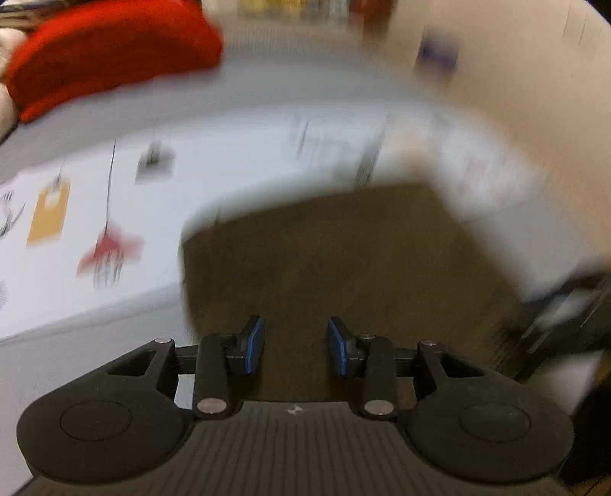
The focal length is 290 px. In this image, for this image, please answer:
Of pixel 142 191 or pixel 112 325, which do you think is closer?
pixel 112 325

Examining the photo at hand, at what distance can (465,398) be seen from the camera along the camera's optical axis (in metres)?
0.057

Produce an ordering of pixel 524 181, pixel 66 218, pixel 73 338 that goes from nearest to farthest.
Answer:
pixel 73 338 → pixel 66 218 → pixel 524 181

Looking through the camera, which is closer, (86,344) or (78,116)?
(86,344)

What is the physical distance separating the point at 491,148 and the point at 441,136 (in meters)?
0.197

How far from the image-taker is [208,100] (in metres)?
0.501

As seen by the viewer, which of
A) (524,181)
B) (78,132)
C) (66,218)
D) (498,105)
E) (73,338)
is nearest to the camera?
(73,338)

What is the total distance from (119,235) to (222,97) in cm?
40.1

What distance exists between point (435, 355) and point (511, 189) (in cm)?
61.1

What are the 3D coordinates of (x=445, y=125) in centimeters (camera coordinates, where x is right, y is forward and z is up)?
(39.9, 63.3, 34.7)

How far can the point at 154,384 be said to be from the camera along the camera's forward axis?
65mm

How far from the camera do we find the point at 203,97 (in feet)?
1.679

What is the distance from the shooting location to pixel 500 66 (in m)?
0.833

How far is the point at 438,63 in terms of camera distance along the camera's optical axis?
3.384ft

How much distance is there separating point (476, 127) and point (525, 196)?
33.9 centimetres

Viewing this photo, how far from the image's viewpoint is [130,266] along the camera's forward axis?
0.244 metres

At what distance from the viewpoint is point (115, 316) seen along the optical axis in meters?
0.209

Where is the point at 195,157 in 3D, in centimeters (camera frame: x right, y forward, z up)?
(-14.4, 36.7, 13.6)

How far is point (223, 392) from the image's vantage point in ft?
0.216

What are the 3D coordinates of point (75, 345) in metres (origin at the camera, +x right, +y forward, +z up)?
(-0.195, 0.182, -0.080)

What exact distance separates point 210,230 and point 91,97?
651 mm

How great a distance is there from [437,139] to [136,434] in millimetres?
690
